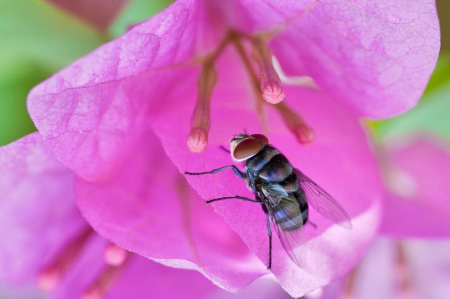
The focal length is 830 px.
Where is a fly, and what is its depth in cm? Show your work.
Pixel: (279, 191)
Endpoints: (230, 142), (349, 229)
Size in pixels = √((349 - 230)² + (229 - 142)²) = 147 px
Real size ≈ 1.1 cm
Depth = focal length × real size / size in pixels = 830 × 1.1 / 147 = 6.2 cm
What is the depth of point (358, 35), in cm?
5.6
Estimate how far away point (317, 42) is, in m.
0.06
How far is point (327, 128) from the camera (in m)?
0.06
